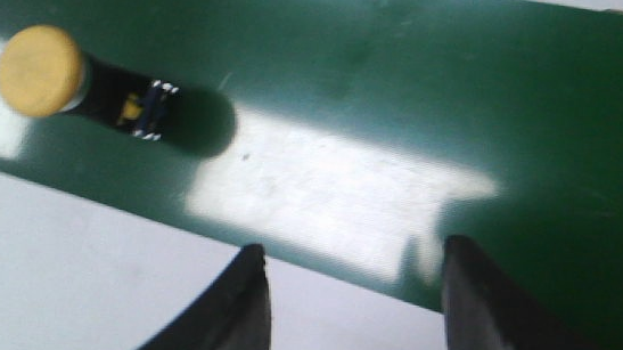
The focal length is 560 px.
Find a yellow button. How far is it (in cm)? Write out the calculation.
Position in the image: (40, 66)
Opposite edges: (15, 110), (65, 32)
Span in pixels = √((65 - 15)² + (110 - 32)²) = 93 px
Physical span ≈ 3.3 cm
Depth = focal length × physical span / span in pixels = 560 × 3.3 / 93 = 19.9 cm
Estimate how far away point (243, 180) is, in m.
0.27
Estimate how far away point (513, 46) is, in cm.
25.6
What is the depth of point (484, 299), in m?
0.09
